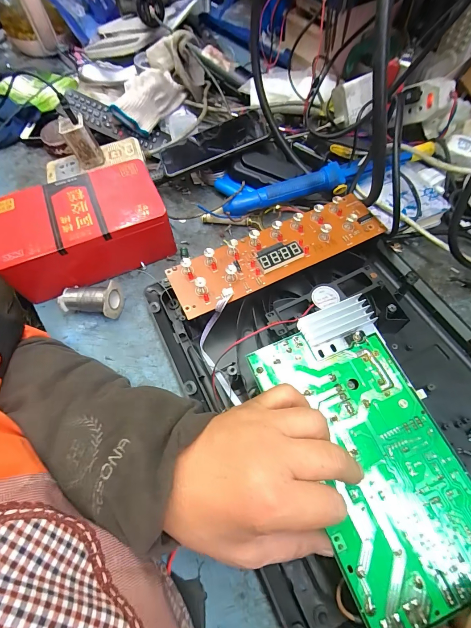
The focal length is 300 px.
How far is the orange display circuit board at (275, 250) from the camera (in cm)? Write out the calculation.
Opposite edges: (175, 294), (367, 208)
Actual span ≈ 23.9 cm
Apparent span = √((367 − 175)² + (294 − 208)²) = 210 px
Distance from the camera = focal length × actual span ÷ apparent span = 300 × 23.9 ÷ 210 = 34.1 cm
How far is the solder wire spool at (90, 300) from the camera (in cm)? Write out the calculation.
Opposite edges: (58, 297), (123, 307)
Actual span ≈ 8.0 cm
Apparent span = √((123 − 58)² + (307 − 297)²) = 66 px
Distance from the camera = focal length × actual span ÷ apparent span = 300 × 8.0 ÷ 66 = 36.4 cm
